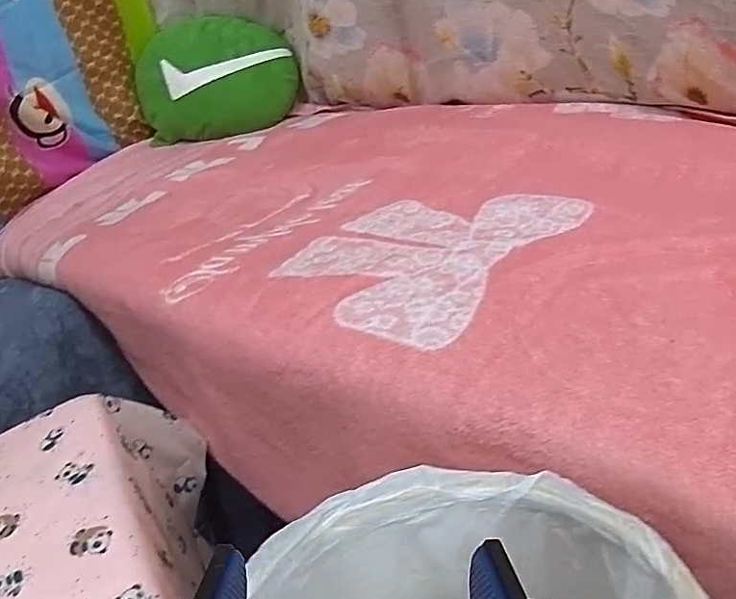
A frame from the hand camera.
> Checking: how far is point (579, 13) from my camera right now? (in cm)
79.1cm.
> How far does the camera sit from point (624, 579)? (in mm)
It's 267mm away.
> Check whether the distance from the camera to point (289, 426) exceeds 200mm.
yes
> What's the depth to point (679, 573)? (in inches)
Maybe 9.4in.
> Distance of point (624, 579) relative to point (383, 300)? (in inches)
Looks like 10.6in.
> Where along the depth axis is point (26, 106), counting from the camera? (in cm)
Somewhere near 99.5cm.
